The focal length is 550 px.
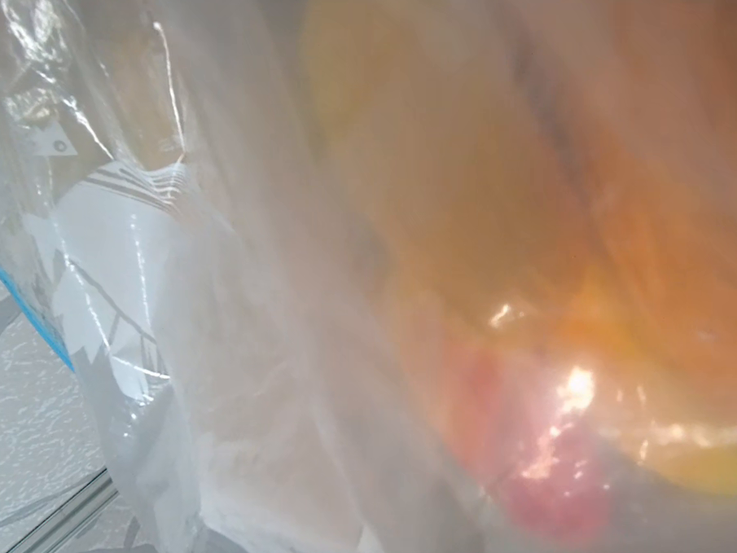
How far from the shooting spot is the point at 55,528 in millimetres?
837

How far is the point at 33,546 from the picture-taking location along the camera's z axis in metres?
0.823

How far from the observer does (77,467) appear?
2.692 feet

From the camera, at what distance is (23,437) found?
713 millimetres

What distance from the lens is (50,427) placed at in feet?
2.408
